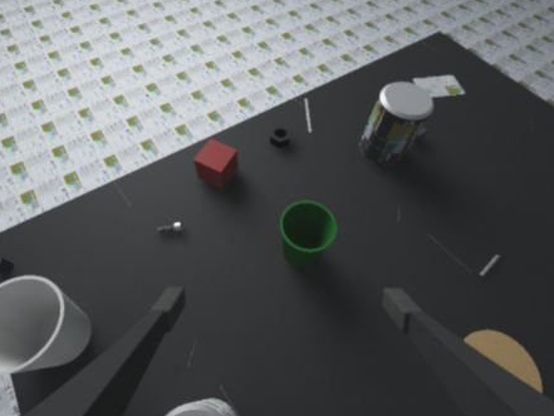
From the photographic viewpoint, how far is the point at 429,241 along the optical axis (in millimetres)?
466

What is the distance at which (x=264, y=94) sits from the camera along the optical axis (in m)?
1.95

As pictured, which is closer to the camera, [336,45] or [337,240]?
[337,240]

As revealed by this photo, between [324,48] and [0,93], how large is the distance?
2.04 m

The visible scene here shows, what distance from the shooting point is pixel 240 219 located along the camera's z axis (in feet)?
1.52

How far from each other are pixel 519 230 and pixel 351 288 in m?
0.28

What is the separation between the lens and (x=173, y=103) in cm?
186.3

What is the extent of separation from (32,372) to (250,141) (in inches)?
16.50

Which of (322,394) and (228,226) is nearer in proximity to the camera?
(322,394)

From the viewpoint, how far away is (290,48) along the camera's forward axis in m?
2.19

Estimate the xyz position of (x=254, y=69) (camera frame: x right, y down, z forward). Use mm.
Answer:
(-149, -896, 2056)

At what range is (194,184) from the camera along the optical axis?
0.49 metres

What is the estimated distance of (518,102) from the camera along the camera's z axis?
626 mm

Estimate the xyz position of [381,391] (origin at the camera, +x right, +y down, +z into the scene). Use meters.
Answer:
(0.117, 0.207, 0.369)

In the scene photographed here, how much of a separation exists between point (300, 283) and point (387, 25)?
8.417 feet

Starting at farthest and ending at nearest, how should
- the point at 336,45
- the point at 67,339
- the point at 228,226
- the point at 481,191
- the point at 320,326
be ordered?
1. the point at 336,45
2. the point at 481,191
3. the point at 228,226
4. the point at 320,326
5. the point at 67,339

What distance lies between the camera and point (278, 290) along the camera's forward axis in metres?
0.42
